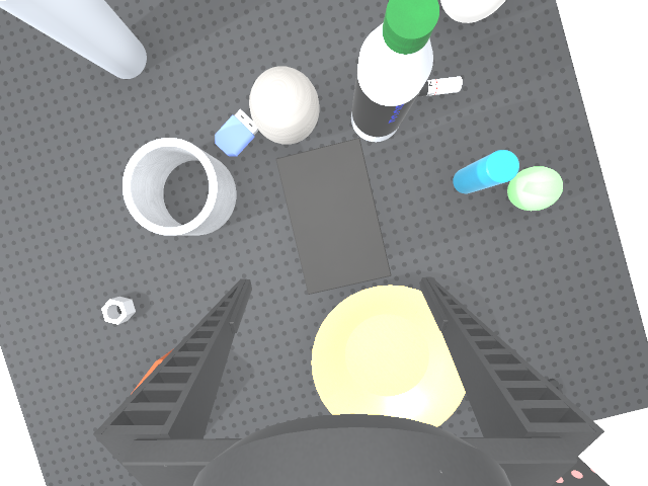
Estimate the sideways and vertical offset of the bottle from the gripper's line of sight.
1. left 39 millimetres, then down 104 millimetres
2. right 39 millimetres, then down 104 millimetres
3. left 39 millimetres, then up 104 millimetres
4. right 39 millimetres, then up 104 millimetres
4
How much approach distance remains between the fingertips and the plate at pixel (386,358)?
1. 39 millimetres
2. 69 millimetres
2
From where the fingers are now, what move reaches the spot at pixel (86,74)? Give all three directions.
1. right 273 millimetres, then down 105 millimetres, then forward 237 millimetres
2. left 273 millimetres, then down 105 millimetres, then forward 237 millimetres
3. left 273 millimetres, then up 105 millimetres, then forward 237 millimetres
4. right 273 millimetres, then up 105 millimetres, then forward 237 millimetres
3
How far sideways must you move the gripper to be aligned with the plug?
1. right 100 millimetres
2. left 100 millimetres
2
How far to the side of the end effector does the cylinder lie?
1. left 130 millimetres
2. right 130 millimetres
2
